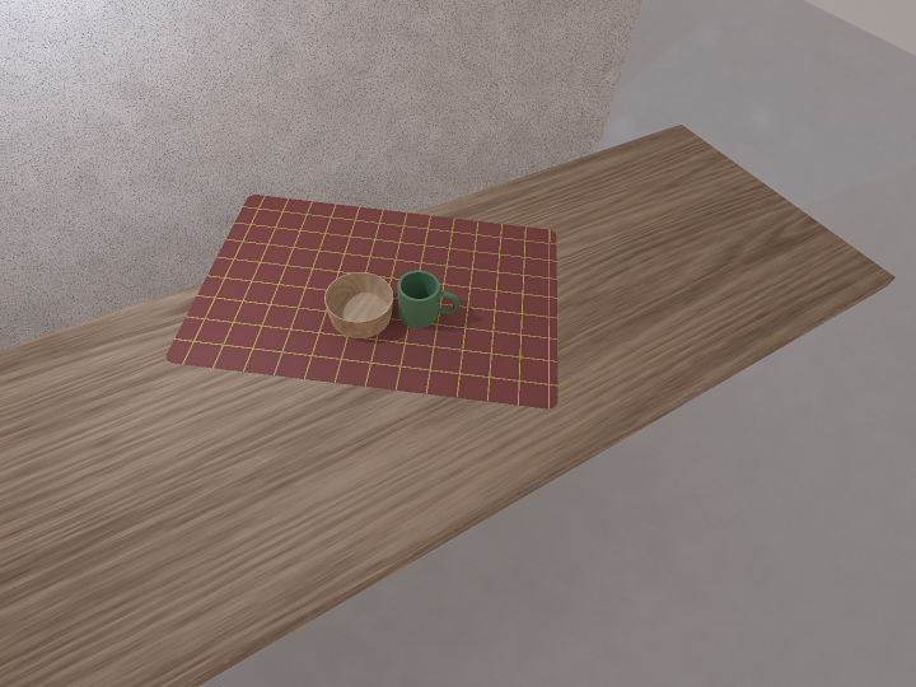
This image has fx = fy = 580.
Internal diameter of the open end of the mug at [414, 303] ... 6 cm
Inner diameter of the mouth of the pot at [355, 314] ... 11 cm
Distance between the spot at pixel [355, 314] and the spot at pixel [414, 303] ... 12 cm
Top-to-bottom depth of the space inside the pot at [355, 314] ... 5 cm
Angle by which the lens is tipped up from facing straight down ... 38°
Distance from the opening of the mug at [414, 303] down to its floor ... 7 cm
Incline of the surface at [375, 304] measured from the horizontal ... 1°
